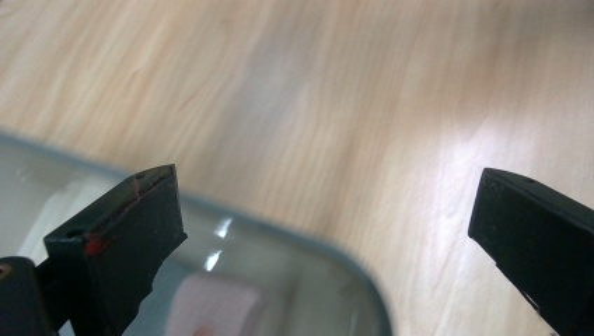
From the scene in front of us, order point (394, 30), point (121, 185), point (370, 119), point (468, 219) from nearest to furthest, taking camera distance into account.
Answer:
point (121, 185) < point (468, 219) < point (370, 119) < point (394, 30)

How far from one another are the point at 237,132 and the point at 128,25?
16.5 cm

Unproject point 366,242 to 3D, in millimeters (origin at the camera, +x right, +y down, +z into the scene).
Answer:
(48, 51, 210)

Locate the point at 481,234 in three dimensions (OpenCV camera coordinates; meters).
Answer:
(0.052, 0.019, 0.086)

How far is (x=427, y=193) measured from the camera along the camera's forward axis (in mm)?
215

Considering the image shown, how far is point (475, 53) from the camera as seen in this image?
243mm

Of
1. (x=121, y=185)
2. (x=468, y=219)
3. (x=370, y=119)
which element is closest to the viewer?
(x=121, y=185)

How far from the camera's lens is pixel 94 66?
0.28 metres

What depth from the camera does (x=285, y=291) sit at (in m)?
0.20

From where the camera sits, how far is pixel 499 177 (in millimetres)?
78

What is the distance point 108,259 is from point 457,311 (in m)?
0.20

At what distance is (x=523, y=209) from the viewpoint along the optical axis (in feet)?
0.23

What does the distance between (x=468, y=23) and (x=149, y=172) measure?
10.95 inches

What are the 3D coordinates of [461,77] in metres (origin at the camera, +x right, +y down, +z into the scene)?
(0.129, -0.071, 0.238)

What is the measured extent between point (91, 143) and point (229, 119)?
0.397 feet

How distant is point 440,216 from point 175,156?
0.20 m

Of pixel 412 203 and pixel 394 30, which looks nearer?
pixel 412 203

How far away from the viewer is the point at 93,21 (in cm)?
29.8

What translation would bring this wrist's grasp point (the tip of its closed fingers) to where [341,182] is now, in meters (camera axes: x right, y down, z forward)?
(0.023, 0.003, 0.111)

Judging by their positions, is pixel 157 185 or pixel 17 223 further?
pixel 17 223

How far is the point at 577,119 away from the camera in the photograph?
0.22m

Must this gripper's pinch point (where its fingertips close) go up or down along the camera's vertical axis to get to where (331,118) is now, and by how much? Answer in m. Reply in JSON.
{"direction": "up", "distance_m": 0.047}

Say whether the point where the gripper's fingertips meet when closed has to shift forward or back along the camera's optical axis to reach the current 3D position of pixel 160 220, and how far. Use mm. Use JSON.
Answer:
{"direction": "back", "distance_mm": 36}

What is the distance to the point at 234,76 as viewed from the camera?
261mm

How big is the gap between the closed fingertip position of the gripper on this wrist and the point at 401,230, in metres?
0.12

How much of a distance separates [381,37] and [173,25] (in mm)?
192

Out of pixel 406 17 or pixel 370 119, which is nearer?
pixel 370 119
